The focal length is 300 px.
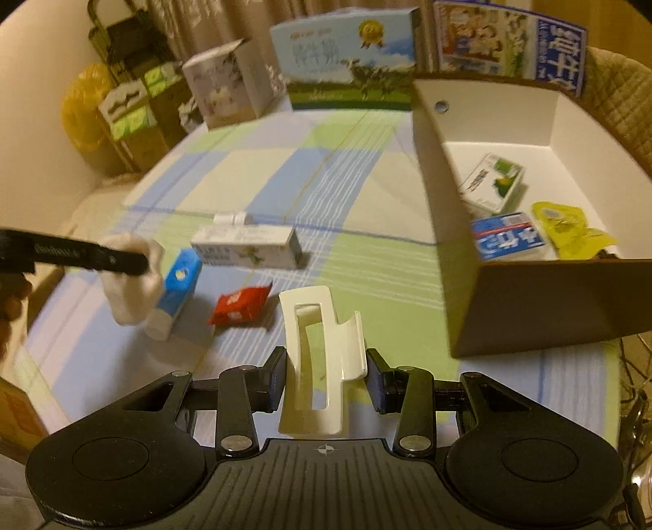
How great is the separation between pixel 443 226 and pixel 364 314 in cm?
10.1

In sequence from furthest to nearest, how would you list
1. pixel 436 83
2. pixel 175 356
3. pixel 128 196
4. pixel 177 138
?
pixel 177 138 > pixel 128 196 > pixel 436 83 > pixel 175 356

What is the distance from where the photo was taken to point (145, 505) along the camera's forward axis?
34 mm

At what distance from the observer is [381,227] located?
1.059 ft

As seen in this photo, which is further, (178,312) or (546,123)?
(546,123)

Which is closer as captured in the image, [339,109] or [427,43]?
[427,43]

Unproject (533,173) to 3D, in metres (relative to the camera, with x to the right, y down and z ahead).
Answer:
(0.285, -0.148, 0.328)

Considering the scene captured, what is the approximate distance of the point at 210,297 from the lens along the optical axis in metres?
0.312

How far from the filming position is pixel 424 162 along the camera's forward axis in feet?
1.054

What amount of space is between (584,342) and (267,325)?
11.45 inches

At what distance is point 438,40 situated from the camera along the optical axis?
1.277ft

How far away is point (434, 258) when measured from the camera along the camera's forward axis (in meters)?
0.285

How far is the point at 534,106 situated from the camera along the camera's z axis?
0.312m

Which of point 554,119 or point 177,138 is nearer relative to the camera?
point 554,119

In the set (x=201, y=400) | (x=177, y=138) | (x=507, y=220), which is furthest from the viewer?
(x=177, y=138)

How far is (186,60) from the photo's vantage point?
1.403m

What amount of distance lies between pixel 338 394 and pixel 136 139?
1.407m

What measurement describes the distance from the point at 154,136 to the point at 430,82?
3.777 feet

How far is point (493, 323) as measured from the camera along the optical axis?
6.80 inches

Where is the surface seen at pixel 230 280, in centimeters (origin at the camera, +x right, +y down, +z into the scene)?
(-10.2, -0.1, 32.2)

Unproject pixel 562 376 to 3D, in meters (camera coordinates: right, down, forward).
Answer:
(0.192, 0.076, 0.183)

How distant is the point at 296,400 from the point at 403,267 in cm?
19.5

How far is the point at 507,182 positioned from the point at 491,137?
0.148m
